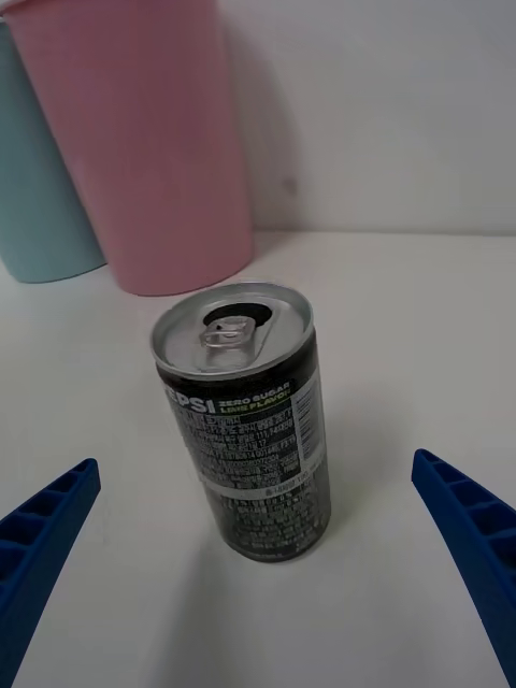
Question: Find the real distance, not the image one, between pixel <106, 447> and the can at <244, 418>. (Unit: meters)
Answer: Roughly 0.147 m.

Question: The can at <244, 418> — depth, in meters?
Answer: The can at <244, 418> sits about 0.124 m away.

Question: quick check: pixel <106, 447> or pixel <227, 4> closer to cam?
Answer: Pixel <106, 447>, it seems.

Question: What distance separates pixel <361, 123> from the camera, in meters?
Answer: Looks like 0.376 m.

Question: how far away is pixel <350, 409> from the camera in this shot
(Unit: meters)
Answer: 0.235 m.

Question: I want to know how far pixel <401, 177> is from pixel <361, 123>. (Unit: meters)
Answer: I get 0.061 m.

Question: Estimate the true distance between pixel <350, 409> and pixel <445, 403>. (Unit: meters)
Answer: I get 0.050 m.

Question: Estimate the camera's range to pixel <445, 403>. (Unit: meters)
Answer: Somewhere near 0.227 m.

